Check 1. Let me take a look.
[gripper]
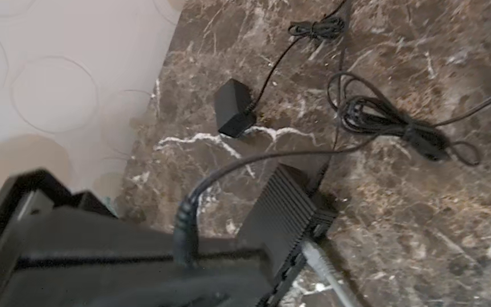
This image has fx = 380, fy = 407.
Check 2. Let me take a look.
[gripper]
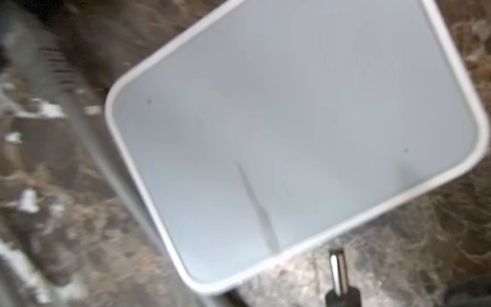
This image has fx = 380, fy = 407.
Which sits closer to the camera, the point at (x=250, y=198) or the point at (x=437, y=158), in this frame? The point at (x=437, y=158)
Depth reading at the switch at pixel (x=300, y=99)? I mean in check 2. 11.1 cm
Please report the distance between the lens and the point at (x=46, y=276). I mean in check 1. 14.4 cm
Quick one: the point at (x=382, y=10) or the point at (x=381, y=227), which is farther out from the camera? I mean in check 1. The point at (x=382, y=10)
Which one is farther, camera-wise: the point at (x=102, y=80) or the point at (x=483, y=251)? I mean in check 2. The point at (x=102, y=80)
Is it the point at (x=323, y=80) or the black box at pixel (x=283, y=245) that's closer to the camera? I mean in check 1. The black box at pixel (x=283, y=245)
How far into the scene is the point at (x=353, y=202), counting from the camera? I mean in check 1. 30.1 cm
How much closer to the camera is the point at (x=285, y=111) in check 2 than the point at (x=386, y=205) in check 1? 16.3 cm
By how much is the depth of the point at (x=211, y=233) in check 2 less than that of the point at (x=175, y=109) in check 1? 46.1 cm
